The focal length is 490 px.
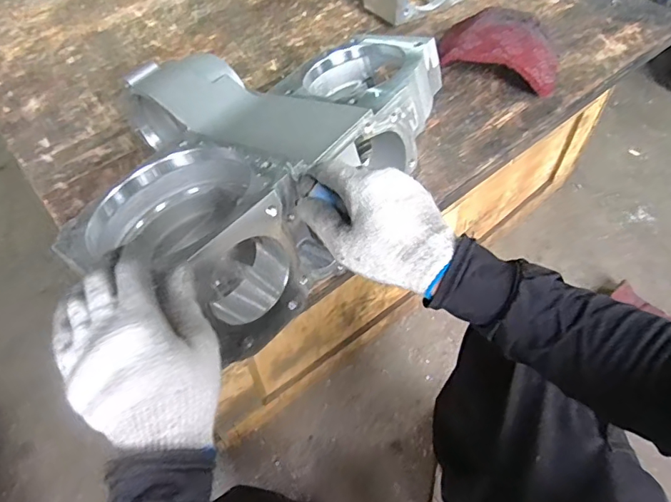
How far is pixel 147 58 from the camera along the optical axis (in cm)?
87.9

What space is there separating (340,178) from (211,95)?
269 mm

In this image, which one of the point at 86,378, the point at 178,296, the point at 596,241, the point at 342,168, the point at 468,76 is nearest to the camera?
the point at 86,378

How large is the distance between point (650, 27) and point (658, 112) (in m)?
0.782

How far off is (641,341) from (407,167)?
314mm

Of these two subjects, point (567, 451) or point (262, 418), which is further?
point (262, 418)

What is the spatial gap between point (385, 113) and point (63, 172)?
1.589ft

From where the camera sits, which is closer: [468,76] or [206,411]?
[206,411]

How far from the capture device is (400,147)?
55.5cm

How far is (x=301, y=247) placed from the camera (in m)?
0.528

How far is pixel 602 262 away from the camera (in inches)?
45.79

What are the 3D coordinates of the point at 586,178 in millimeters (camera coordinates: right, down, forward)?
(723, -209, 1405)

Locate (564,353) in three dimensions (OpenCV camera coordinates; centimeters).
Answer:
(16.3, 7.3, 34.8)

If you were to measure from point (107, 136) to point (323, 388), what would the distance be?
24.98 inches

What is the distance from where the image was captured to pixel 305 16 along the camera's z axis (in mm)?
941

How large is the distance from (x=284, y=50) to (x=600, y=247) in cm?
87.2

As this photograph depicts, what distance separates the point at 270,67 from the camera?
2.761 feet

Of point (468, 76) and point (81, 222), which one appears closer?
point (81, 222)

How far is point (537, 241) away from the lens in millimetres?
1147

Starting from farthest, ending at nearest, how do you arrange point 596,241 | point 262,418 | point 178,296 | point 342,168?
point 596,241
point 262,418
point 342,168
point 178,296

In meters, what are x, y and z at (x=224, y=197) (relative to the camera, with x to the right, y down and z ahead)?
(-0.125, -0.060, 0.549)

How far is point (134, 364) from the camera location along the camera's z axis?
1.021 feet

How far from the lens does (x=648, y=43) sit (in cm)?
85.9
